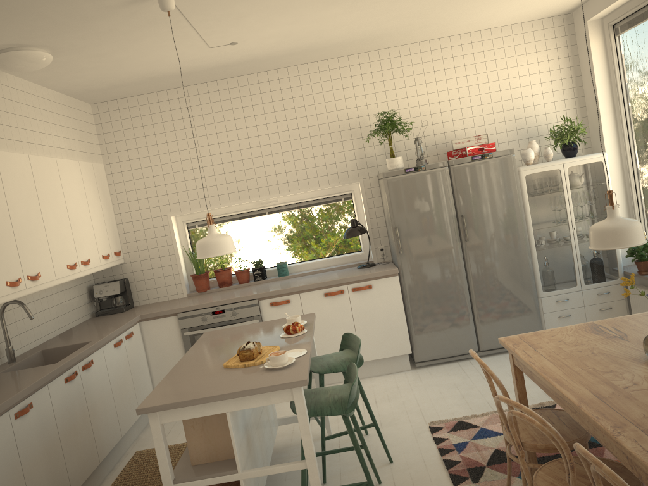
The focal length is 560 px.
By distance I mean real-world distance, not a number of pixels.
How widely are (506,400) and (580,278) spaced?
131 inches

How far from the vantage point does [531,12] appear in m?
4.90

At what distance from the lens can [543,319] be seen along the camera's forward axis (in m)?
4.96

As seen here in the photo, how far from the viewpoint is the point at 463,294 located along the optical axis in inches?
193

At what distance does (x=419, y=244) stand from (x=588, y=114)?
6.80ft

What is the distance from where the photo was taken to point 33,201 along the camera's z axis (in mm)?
3952

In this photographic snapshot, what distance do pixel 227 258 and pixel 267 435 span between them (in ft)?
7.98

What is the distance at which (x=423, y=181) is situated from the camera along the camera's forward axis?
4.81m

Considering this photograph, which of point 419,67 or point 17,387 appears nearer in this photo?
point 17,387

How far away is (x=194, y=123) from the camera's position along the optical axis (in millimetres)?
5303

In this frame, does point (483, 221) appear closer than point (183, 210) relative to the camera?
Yes

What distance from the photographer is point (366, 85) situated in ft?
17.3

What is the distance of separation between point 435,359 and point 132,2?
12.0 ft

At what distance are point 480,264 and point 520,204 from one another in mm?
617

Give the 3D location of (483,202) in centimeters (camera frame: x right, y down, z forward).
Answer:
(137, -32, 482)

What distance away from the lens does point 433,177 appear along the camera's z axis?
15.8ft

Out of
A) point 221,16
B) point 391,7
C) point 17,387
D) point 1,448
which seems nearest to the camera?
point 1,448

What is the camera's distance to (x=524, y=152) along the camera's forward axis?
4859 millimetres

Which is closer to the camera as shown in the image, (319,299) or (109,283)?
(319,299)

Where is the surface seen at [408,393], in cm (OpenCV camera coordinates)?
(67, 122, 445)

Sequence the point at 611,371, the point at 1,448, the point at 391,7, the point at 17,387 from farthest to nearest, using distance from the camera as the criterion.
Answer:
1. the point at 391,7
2. the point at 17,387
3. the point at 1,448
4. the point at 611,371

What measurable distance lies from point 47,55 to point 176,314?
2.31 m

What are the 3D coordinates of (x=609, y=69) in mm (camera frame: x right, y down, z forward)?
(2536, -1503, 4992)
